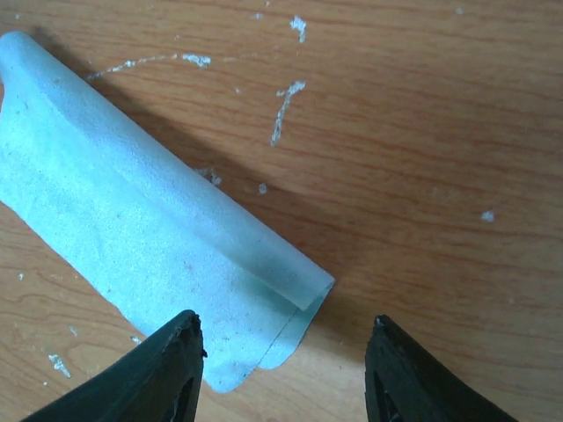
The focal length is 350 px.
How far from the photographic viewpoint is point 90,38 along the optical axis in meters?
0.122

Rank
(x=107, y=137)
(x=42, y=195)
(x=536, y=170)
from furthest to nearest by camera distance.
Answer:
(x=42, y=195), (x=107, y=137), (x=536, y=170)

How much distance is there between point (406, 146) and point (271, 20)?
5.5cm

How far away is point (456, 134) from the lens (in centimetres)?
9.1

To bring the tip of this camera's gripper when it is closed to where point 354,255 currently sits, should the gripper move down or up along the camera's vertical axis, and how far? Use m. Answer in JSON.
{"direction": "up", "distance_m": 0.019}

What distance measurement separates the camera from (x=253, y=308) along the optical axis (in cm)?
11.4

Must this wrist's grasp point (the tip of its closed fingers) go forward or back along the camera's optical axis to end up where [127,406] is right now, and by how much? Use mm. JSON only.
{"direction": "back", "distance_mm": 42}

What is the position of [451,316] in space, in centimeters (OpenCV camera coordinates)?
(4.8, 3.0, 9.7)

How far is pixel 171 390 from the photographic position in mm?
71

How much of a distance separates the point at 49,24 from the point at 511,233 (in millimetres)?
169

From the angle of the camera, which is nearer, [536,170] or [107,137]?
[536,170]

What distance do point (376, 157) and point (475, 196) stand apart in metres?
0.028

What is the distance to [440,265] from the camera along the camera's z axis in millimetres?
96

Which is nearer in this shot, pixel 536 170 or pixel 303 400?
pixel 536 170

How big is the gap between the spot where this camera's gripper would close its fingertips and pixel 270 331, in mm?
19

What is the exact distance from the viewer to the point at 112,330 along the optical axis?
0.136 meters

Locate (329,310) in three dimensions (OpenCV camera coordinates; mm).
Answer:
(15, 32, 107)

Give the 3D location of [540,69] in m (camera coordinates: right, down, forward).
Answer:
(0.064, -0.034, 0.083)

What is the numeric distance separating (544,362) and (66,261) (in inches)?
6.55

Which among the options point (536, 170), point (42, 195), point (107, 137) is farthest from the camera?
point (42, 195)

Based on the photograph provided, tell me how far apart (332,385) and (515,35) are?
0.365 ft

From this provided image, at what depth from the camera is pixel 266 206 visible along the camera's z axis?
11.0 cm

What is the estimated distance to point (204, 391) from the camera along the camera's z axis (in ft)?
0.412

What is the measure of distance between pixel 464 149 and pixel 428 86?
0.019m

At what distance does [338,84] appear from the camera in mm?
98

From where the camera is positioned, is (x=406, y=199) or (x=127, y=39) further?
(x=127, y=39)

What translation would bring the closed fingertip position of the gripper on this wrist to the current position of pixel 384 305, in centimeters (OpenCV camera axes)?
(2.9, -0.4, 0.6)
